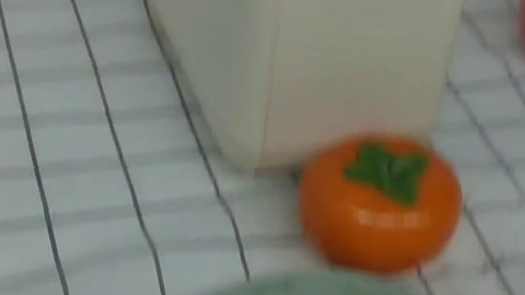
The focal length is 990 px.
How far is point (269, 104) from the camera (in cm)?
50.8
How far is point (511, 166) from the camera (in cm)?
65.5
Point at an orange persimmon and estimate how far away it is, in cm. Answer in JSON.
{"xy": [382, 190], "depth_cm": 51.8}
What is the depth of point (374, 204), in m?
0.510
